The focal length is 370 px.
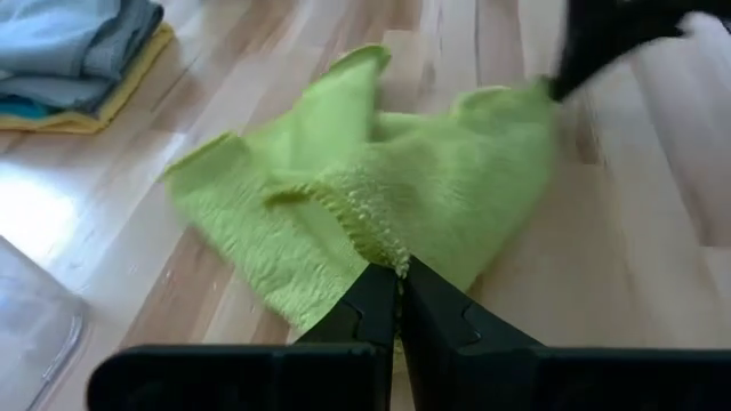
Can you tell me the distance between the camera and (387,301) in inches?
2.90

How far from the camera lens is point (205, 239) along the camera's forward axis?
237 millimetres

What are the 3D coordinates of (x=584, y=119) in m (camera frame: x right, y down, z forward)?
(0.167, -0.069, 0.284)

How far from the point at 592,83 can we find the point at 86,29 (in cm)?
42.7

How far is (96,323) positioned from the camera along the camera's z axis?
0.207 m

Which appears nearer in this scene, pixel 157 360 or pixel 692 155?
pixel 157 360

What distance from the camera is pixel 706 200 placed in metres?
0.233

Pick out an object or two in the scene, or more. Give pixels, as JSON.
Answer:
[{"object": "green towel", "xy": [383, 244]}]

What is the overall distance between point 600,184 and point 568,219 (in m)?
0.041

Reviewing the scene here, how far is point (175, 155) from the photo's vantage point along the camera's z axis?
0.287m

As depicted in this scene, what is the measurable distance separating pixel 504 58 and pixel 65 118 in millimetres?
382

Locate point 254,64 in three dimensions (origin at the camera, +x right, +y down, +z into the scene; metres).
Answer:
(-0.111, -0.140, 0.358)

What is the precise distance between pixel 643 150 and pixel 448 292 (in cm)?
26.4

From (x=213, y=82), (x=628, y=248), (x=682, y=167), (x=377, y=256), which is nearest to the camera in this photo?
(x=377, y=256)

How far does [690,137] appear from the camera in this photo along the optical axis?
266 millimetres

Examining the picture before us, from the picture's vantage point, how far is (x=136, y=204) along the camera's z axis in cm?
25.8

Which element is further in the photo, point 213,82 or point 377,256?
point 213,82

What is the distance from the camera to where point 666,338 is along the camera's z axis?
0.605ft
